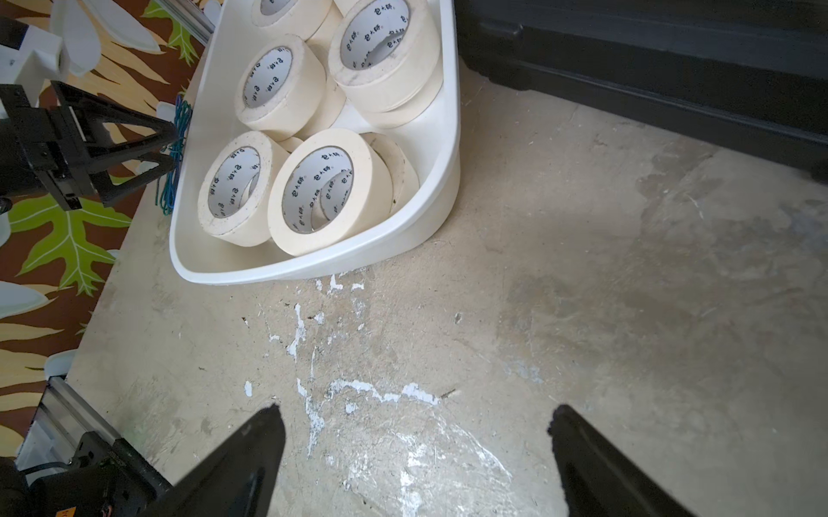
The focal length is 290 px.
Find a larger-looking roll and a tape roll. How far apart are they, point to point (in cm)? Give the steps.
Larger-looking roll: at (283, 17), depth: about 33.8 cm
Tape roll: at (251, 158), depth: about 31.4 cm
Offset across the image: about 16.4 cm
Depth offset = 33.8 - 31.4 = 2.4 cm
Total distance = sqrt(offset across the image^2 + depth offset^2) = sqrt(16.4^2 + 2.4^2) = 16.6 cm
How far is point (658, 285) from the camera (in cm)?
20.2
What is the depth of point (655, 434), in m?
0.18
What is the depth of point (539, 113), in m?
0.27
